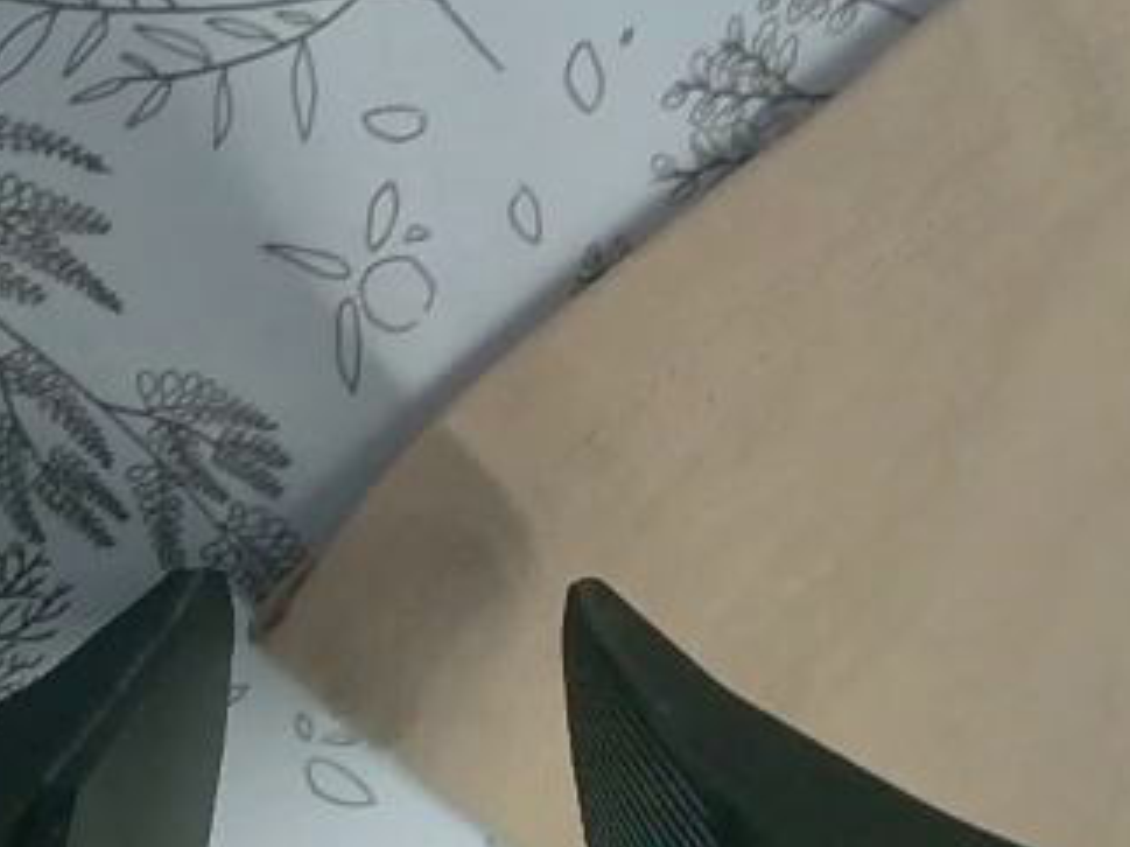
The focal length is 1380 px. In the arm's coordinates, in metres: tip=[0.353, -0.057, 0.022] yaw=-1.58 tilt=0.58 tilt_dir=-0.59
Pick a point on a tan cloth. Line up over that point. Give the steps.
Tan cloth: pixel (1065, 432)
Going straight down, the gripper lands at: (359, 575)
Offset right in the picture ≈ 0.099 m
Offset up in the picture ≈ 0.006 m
Picture right, in the arm's axes = (cos(yaw), sin(yaw)) = (cos(-1.58), sin(-1.58)) = (-0.009, -1.000)
Picture up, in the arm's axes = (-sin(yaw), cos(yaw)) = (1.000, -0.009)
Move = offset right × picture right + offset up × picture up = 0.099 × (-0.009, -1.000) + 0.006 × (1.000, -0.009) = (0.005, -0.099) m
Goal = tip + move = (0.353, -0.057) + (0.005, -0.099) = (0.358, -0.156) m
Length of the move = √(0.005² + (-0.099)²) = 0.099 m
Lined up before moving (within 0.02 m)? 0.099 ≥ 0.02, so no
